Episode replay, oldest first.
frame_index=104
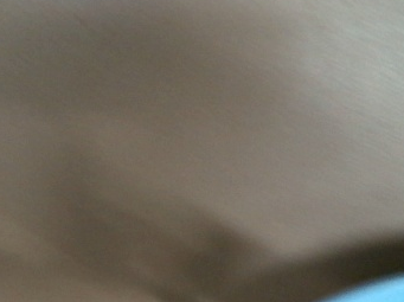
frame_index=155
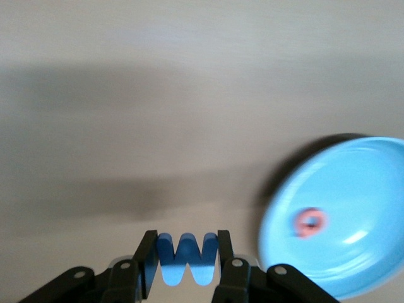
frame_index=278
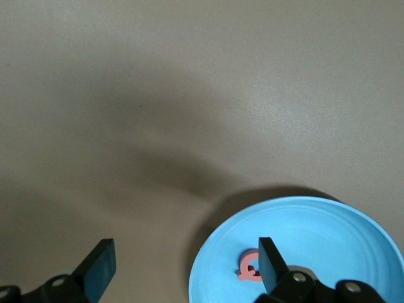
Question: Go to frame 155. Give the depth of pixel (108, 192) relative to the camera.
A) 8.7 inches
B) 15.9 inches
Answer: A

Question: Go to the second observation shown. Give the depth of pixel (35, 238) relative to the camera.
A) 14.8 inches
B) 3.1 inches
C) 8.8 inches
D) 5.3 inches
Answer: C

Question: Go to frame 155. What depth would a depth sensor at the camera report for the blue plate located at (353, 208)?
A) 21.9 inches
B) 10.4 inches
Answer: B

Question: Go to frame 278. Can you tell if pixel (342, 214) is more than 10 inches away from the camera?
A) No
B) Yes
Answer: A

